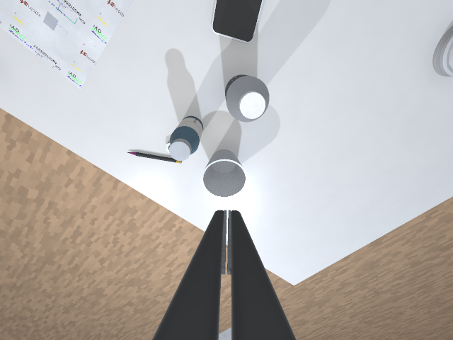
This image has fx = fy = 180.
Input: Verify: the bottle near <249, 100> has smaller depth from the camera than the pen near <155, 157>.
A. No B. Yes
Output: B
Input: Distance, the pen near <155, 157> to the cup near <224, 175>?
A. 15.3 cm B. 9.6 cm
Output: A
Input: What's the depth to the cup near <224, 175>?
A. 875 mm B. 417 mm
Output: B
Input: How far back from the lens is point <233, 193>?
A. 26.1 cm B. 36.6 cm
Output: B
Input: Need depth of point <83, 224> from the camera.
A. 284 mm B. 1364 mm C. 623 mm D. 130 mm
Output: B
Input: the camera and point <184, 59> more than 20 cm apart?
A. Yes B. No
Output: A
